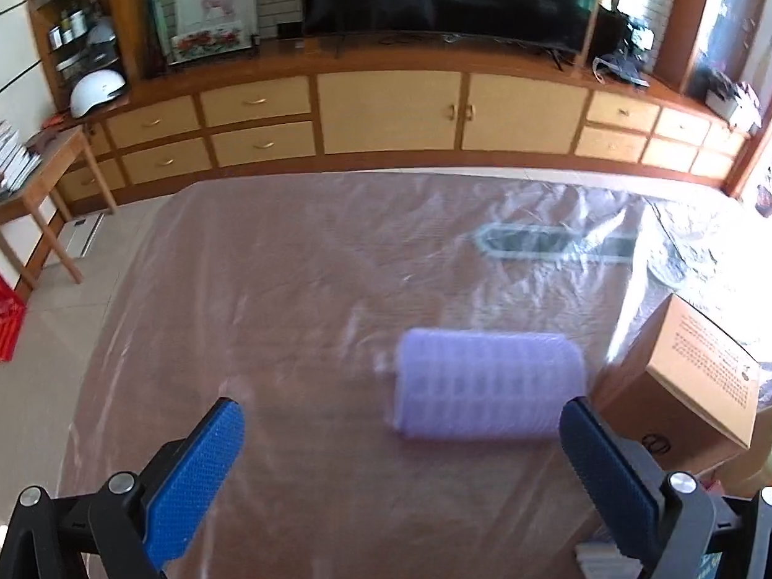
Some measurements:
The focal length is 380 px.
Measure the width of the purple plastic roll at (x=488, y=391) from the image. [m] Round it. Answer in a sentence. The real-world width of the purple plastic roll at (x=488, y=391) is close to 0.04 meters.
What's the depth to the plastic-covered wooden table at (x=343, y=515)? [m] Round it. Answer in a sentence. The distance from the camera to the plastic-covered wooden table at (x=343, y=515) is 0.13 meters.
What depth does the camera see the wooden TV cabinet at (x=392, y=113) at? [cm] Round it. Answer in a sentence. The depth of the wooden TV cabinet at (x=392, y=113) is 137 centimeters.
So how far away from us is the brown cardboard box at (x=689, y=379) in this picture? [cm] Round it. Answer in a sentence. The distance between the lens and the brown cardboard box at (x=689, y=379) is 10 centimeters.
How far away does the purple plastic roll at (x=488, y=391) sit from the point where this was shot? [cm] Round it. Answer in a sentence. Seen from the camera, the purple plastic roll at (x=488, y=391) lies at a depth of 13 centimeters.
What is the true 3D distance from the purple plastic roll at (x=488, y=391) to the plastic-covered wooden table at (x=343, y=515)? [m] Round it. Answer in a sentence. The real-world distance between the purple plastic roll at (x=488, y=391) and the plastic-covered wooden table at (x=343, y=515) is approximately 0.07 meters.
